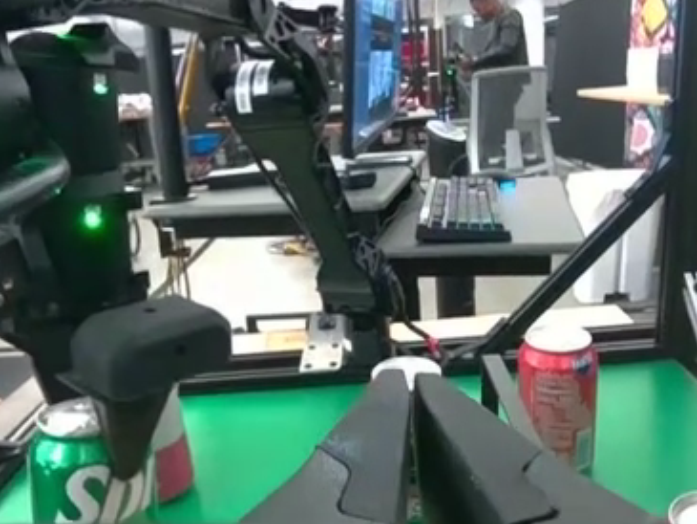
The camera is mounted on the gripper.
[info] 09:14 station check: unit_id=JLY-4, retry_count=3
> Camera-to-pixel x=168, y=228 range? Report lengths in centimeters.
It's about 116.8 centimeters away.
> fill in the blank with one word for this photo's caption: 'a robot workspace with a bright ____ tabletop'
green
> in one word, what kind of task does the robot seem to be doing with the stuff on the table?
grasping
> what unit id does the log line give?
the unit id in the log line is JLY-4.
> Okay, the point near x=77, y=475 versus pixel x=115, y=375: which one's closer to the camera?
It looks like pixel x=115, y=375 is nearer.
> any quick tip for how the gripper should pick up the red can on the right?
grip the sides gently, keep upright
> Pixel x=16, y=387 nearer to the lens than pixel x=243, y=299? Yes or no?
Yes.
